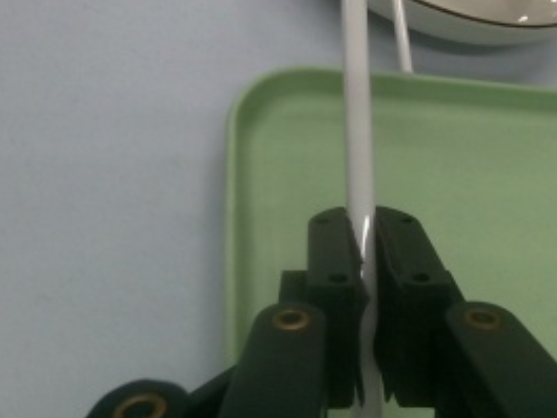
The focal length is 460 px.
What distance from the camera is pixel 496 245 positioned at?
158 millimetres

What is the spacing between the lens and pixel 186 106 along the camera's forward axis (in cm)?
17.5

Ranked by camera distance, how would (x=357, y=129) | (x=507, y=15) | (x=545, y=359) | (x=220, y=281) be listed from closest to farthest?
(x=545, y=359) < (x=357, y=129) < (x=220, y=281) < (x=507, y=15)

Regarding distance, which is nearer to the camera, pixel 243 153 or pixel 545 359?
pixel 545 359

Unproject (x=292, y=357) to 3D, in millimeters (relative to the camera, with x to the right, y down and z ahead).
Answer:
(2, 20, 62)

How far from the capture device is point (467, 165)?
0.176 metres

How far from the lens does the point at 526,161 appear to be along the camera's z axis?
0.182m

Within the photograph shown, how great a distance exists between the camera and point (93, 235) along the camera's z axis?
0.142 metres

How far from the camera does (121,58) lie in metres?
0.183

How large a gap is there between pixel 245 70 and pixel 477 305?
146 millimetres

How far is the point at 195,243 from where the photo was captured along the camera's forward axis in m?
0.146

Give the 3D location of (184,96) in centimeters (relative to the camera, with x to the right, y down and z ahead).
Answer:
(-3.5, -4.3, 17.7)

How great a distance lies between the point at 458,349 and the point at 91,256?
11.0 cm

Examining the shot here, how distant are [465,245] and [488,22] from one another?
3.88 inches

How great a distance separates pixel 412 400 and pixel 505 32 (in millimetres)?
175

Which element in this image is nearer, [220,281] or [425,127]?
[220,281]

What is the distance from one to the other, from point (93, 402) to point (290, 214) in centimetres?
7.7

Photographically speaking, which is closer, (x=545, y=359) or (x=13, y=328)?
(x=545, y=359)

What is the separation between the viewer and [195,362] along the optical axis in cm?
12.7

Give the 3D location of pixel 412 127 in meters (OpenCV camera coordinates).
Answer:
(0.054, -0.033, 0.182)

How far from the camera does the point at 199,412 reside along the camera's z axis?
0.062 m

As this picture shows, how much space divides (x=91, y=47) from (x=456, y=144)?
148 mm

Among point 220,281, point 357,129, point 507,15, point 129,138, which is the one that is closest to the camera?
point 357,129
